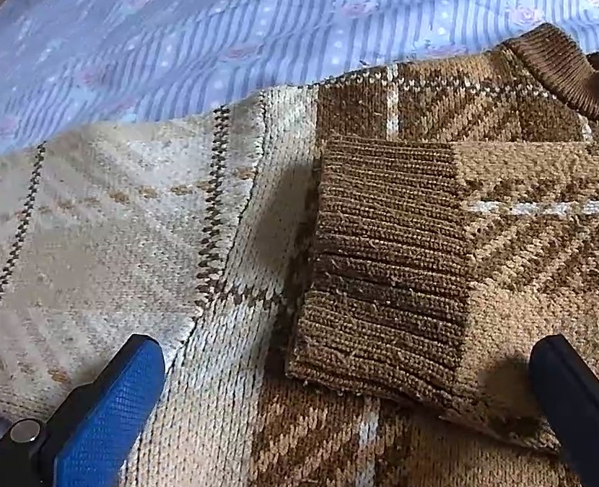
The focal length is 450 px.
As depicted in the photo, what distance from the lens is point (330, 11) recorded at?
0.752 ft

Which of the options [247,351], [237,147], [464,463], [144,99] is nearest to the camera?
[464,463]

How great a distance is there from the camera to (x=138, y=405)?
0.100 metres

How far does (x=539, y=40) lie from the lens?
0.543 ft

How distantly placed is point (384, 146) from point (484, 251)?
5.0 centimetres

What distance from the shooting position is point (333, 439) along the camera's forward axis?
10.6cm

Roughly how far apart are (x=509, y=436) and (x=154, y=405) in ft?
0.301

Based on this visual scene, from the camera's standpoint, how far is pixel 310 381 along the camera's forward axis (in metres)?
0.114

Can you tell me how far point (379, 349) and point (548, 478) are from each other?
0.059 m

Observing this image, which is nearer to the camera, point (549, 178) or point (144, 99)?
point (549, 178)

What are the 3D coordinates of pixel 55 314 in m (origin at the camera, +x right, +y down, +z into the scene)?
(-0.086, 0.026, 0.137)

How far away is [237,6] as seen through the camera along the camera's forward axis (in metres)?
0.255

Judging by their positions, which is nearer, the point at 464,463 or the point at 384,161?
the point at 464,463

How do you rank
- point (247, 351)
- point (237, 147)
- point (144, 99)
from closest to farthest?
point (247, 351), point (237, 147), point (144, 99)

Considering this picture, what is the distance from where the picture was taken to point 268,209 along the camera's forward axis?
15.0 cm

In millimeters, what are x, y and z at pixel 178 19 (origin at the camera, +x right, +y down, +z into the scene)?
(-87, -151, 270)

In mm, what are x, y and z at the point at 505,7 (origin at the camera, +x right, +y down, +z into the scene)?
(114, -132, 204)

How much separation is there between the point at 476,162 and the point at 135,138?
14.0 cm

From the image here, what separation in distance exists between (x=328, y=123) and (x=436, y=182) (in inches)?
2.12

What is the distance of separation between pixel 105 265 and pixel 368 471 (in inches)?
4.31

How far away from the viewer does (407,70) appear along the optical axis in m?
0.175

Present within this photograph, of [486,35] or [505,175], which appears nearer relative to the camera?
[505,175]

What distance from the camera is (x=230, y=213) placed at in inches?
5.96
